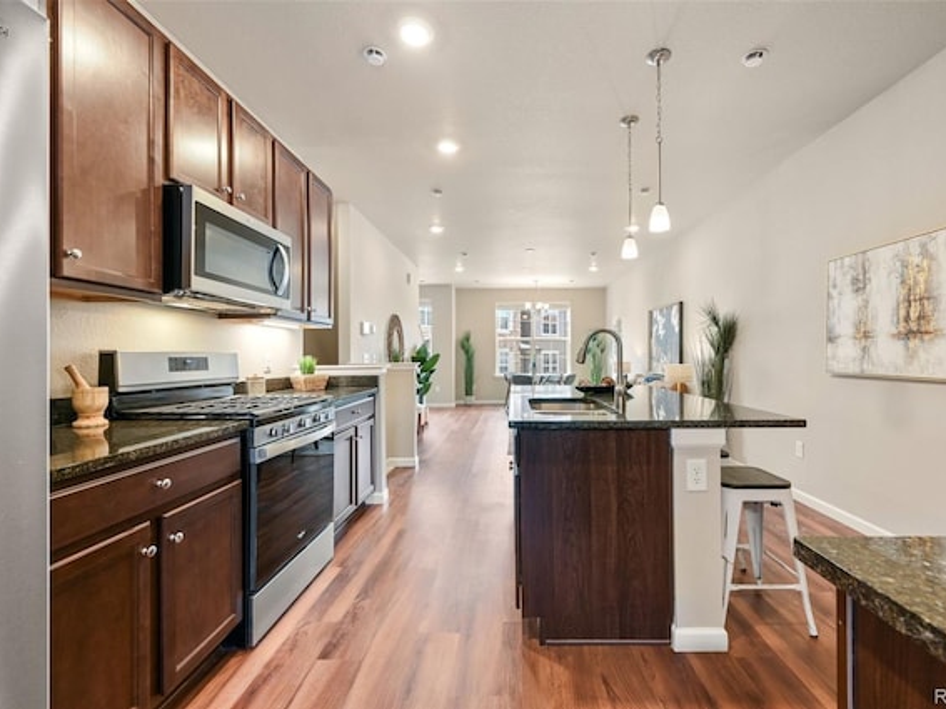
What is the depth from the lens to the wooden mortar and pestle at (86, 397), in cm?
176.3
